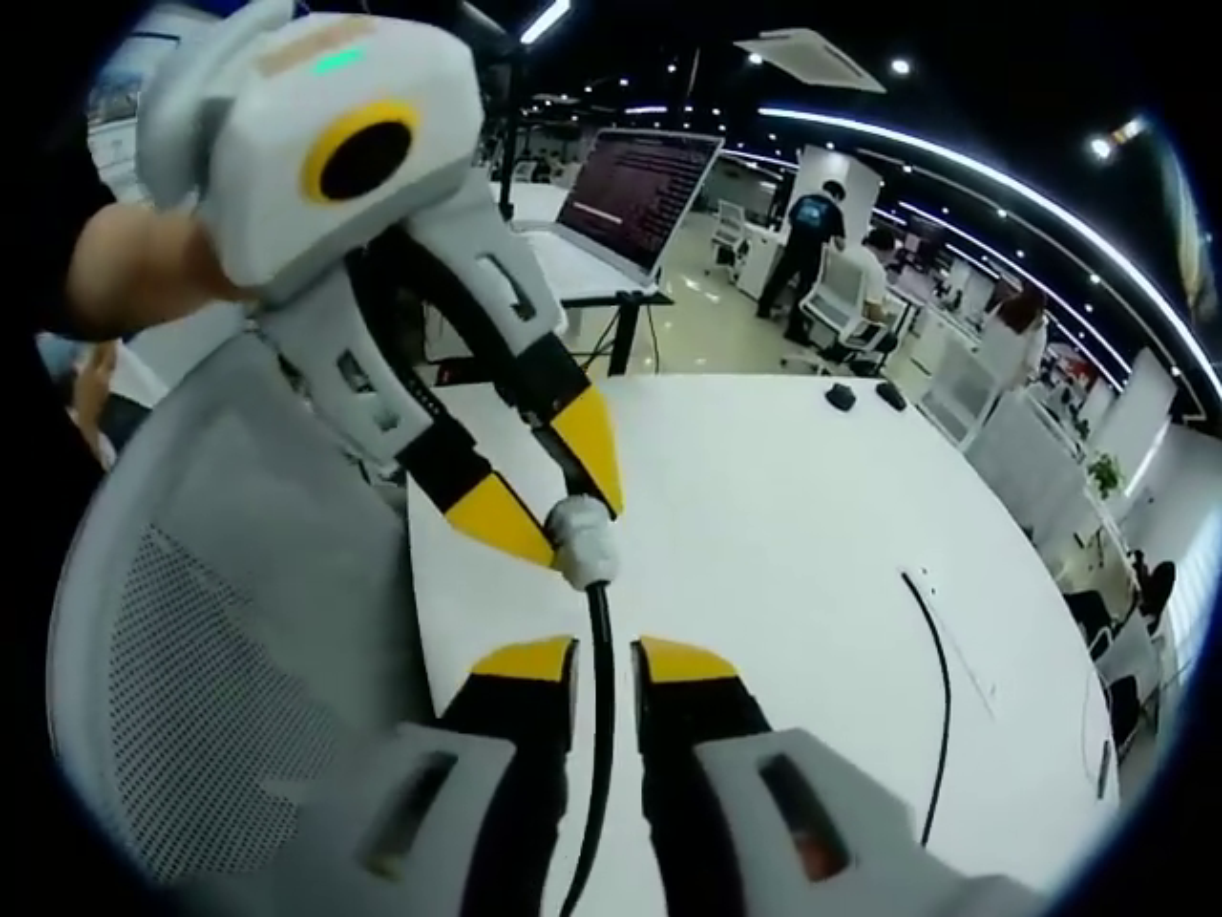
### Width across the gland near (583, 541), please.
About 0.8 inches across.

